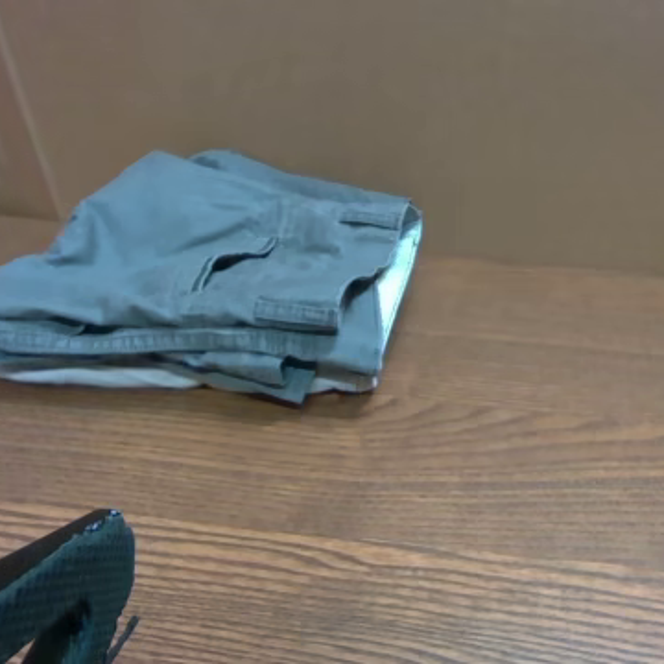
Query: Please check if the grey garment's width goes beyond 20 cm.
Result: Yes.
